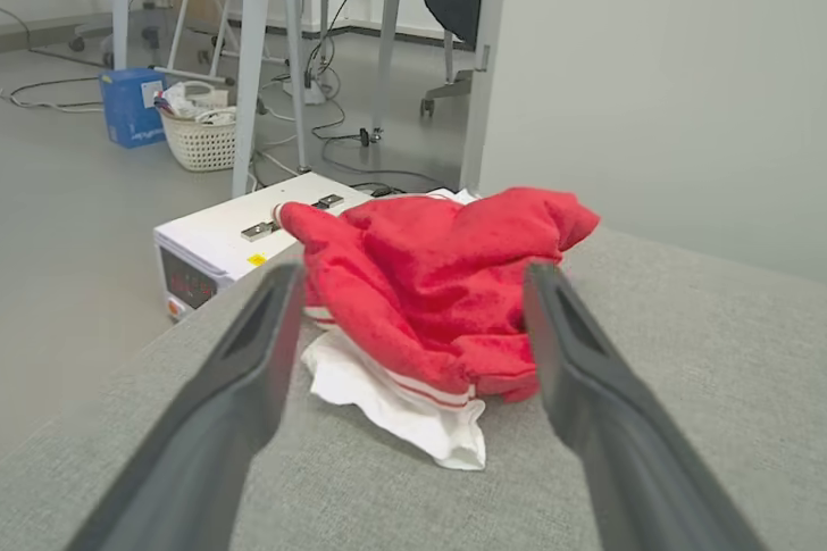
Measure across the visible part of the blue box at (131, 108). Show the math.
Actual size: about 21.8 cm
Opposite edges: (131, 68), (131, 147)
Apparent size = 147 - 68 = 79 px
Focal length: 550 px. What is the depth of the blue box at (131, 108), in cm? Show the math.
Distance = focal length * actual size / apparent size = 550 * 21.8 / 79 = 151.8 cm
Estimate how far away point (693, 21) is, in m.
0.591
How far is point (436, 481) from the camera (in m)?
0.260
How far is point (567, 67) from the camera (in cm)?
68.2
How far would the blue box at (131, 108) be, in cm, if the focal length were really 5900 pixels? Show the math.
Distance = focal length * actual size / apparent size = 5900 * 21.8 / 79 = 1628.1 cm
